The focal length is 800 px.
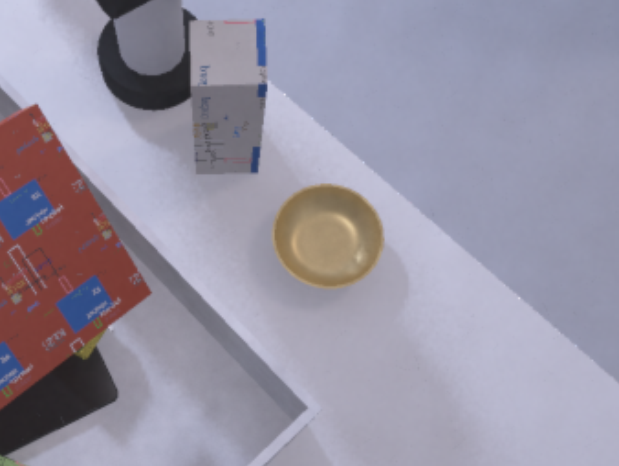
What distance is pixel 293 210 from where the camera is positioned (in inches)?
34.55

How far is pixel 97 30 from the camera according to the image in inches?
37.32

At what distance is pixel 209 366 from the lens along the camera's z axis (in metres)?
0.819

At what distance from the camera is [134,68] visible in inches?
35.04

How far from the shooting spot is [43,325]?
0.653 meters

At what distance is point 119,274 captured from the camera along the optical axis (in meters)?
0.695

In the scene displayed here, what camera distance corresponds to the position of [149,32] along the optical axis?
0.819m

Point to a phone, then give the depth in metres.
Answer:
[52, 404], 0.779 metres
